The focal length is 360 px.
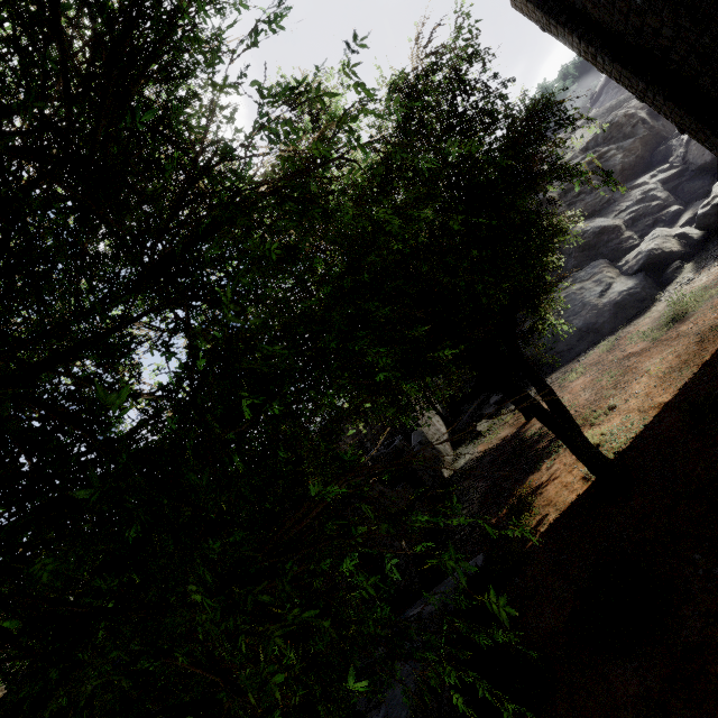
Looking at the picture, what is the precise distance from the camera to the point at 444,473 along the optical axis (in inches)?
712

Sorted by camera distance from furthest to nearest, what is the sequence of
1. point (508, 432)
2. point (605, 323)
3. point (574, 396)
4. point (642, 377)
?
point (605, 323)
point (508, 432)
point (574, 396)
point (642, 377)

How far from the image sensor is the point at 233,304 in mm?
720

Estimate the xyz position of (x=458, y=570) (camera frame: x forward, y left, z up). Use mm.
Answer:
(1244, -344, -733)

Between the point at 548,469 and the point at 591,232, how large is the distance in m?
16.9

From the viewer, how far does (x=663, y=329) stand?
44.7 ft

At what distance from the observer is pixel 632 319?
57.6 feet

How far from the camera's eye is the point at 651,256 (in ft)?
57.5

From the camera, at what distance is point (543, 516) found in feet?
30.7

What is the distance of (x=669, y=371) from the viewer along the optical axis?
420 inches

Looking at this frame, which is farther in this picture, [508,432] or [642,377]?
[508,432]

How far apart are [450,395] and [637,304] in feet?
44.3

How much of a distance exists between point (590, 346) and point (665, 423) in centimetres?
1137

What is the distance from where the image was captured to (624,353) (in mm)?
14617

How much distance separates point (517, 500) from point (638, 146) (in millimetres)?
25417

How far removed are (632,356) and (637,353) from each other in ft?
0.94

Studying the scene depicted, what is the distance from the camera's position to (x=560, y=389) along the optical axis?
16.6 meters

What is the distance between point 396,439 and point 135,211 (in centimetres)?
1570

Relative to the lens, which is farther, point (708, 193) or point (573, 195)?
point (573, 195)

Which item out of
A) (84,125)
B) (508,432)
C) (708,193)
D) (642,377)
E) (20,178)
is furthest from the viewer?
(708,193)

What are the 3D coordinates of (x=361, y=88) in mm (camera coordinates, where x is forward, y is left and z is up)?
(896, -7, 676)

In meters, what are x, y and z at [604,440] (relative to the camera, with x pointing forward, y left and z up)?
(10.12, -6.91, -2.29)

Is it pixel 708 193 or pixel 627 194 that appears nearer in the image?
pixel 708 193
